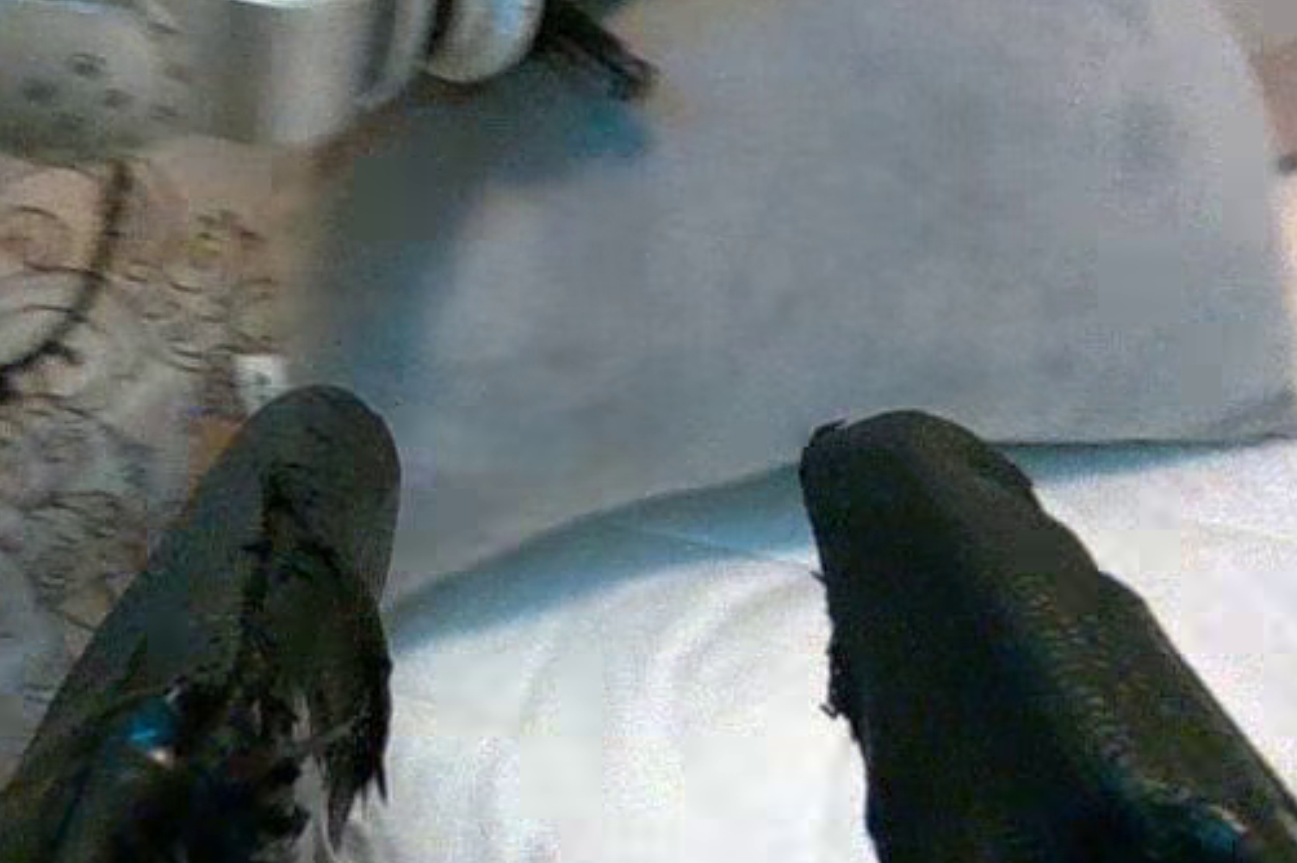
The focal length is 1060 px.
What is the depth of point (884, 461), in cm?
8.9
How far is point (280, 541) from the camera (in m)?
0.07
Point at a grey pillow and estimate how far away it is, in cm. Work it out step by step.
Location: (946, 156)
Opposite edges: (291, 282), (1259, 107)
Size in pixels = sqrt((1259 - 291)^2 + (282 - 107)^2) = 984 px
True size ≈ 34.9 cm
Distance = focal length * true size / size in pixels = 1060 * 34.9 / 984 = 37.6 cm
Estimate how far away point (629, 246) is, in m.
0.34
